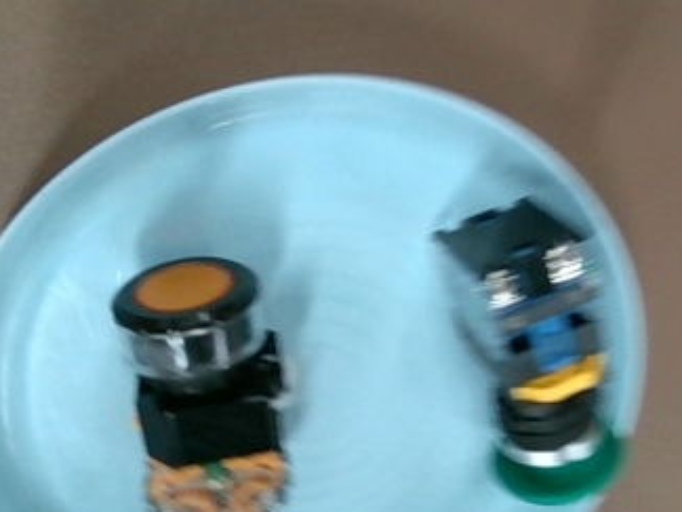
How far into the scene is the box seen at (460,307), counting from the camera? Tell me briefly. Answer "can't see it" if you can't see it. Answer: can't see it
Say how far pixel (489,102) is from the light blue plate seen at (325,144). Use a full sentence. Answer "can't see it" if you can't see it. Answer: A straight line from pixel (489,102) to the light blue plate seen at (325,144) would be 0.045 meters long.
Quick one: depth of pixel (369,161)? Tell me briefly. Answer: The camera is separated from pixel (369,161) by 0.209 meters.
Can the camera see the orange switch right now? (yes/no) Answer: yes
